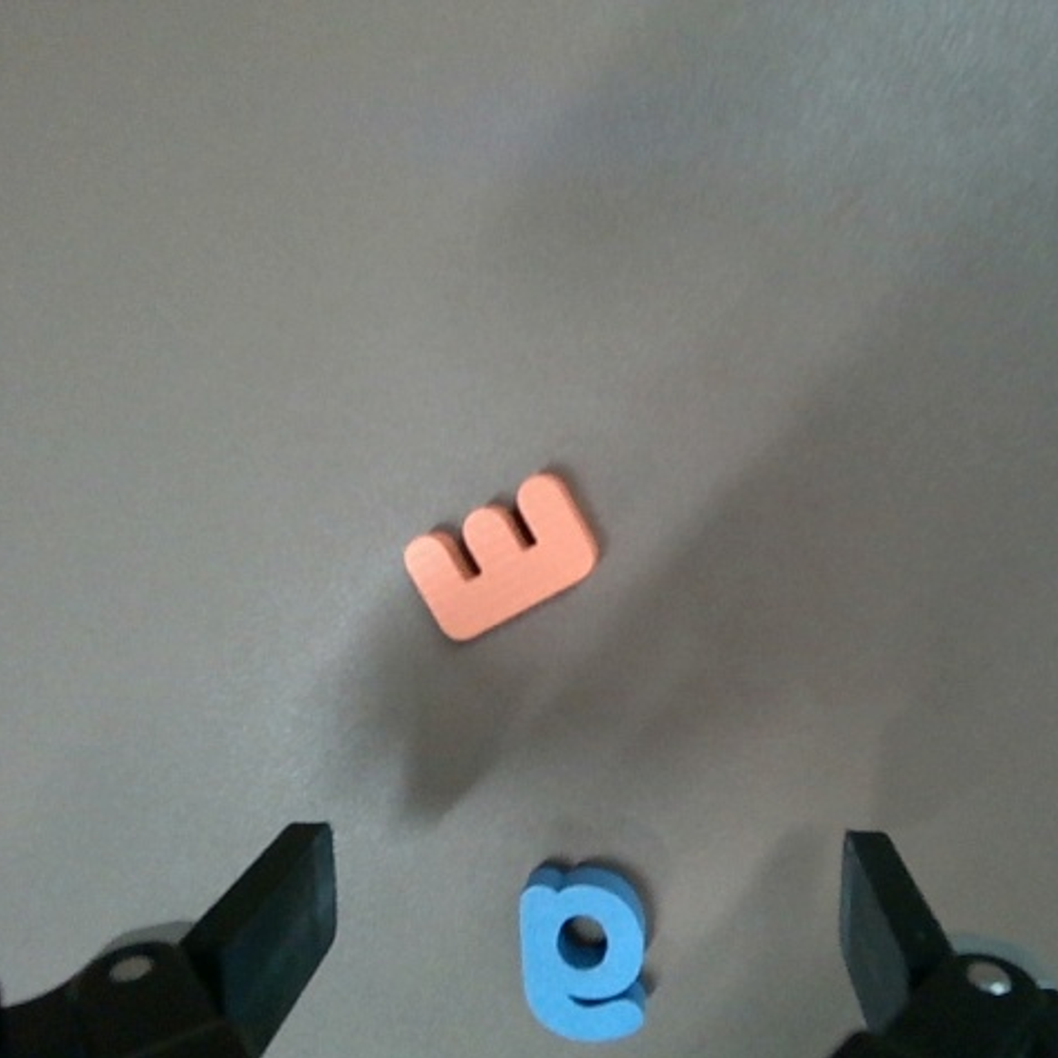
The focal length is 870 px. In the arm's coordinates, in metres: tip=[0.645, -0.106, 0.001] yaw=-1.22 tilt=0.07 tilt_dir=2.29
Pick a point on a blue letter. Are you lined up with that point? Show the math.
Blue letter: pixel (583, 987)
Where the gripper would land: (591, 863)
Gap right in the picture ≈ -0.002 m
Gap up in the picture ≈ -0.024 m
Picture right, in the arm's axes = (cos(yaw), sin(yaw)) = (cos(-1.22), sin(-1.22)) = (0.344, -0.939)
Picture up, in the arm's axes = (-sin(yaw), cos(yaw)) = (0.939, 0.344)
Move = gap right * picture right + gap up * picture up = -0.002 * (0.344, -0.939) + (-0.024) * (0.939, 0.344) = (-0.023, -0.006) m
New position = tip + move = (0.645, -0.106) + (-0.023, -0.006) = (0.622, -0.112) m
Distance to move = sqrt((-0.023)^2 + (-0.006)^2) = 0.024 m
Lined up (within 0.02 m)? 0.024 >= 0.02, so no
